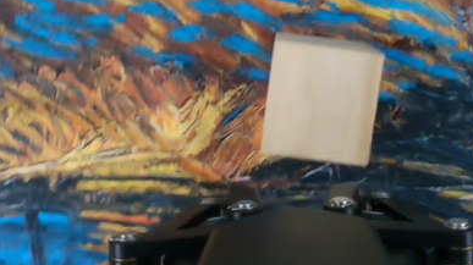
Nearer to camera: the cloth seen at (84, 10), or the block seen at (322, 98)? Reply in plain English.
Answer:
That's the block.
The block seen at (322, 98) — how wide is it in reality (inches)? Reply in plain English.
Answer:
Best guess: 2.4 inches.
